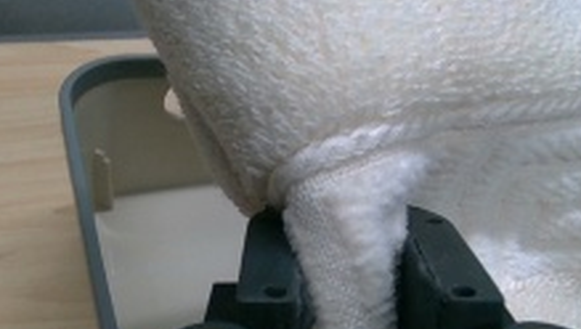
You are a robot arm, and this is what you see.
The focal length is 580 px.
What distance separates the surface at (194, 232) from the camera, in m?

0.328 m.

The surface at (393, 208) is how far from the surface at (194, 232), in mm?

245 mm.

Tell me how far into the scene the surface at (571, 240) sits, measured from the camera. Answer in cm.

12.5 cm.

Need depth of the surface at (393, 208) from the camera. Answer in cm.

9.6 cm.

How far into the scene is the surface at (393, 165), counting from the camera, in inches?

3.8 in.

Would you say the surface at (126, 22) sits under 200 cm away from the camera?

Yep.

